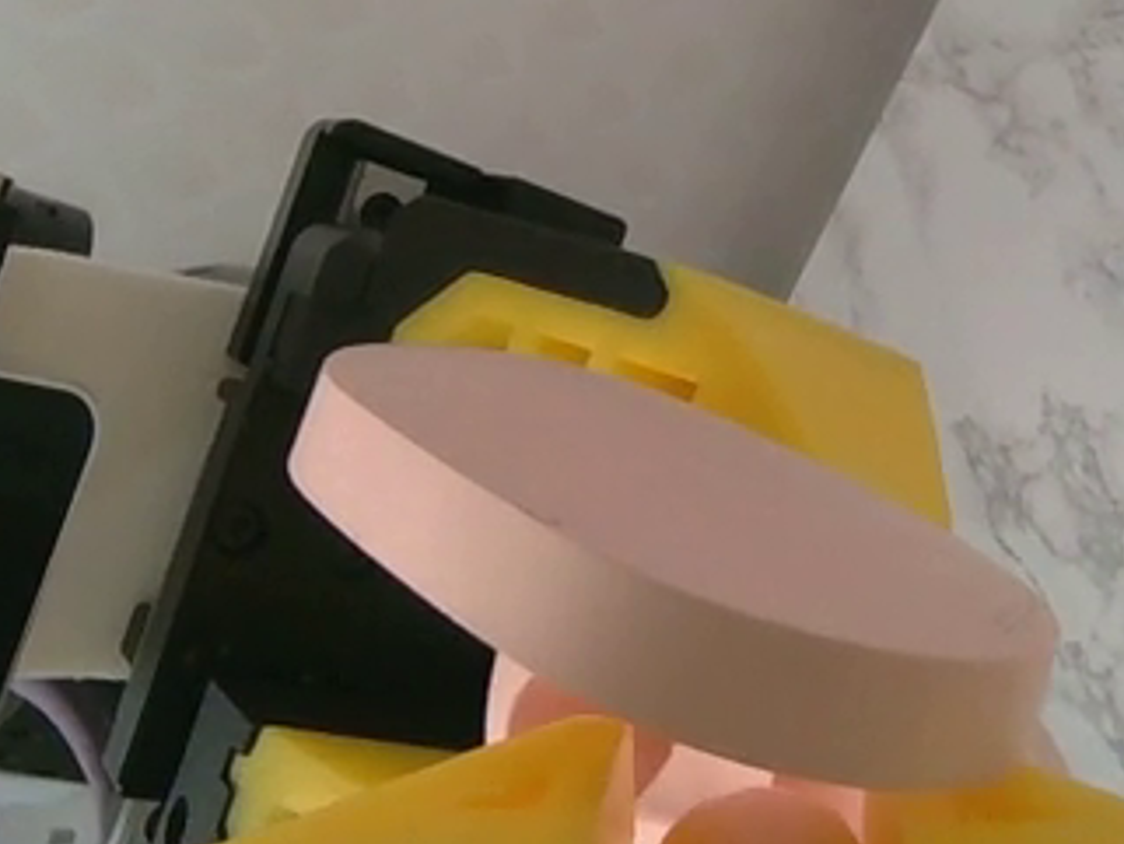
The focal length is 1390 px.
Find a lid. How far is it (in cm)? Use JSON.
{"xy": [677, 565], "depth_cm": 7.6}
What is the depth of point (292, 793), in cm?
14.1
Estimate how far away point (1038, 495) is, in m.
0.551
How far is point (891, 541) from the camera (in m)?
0.093
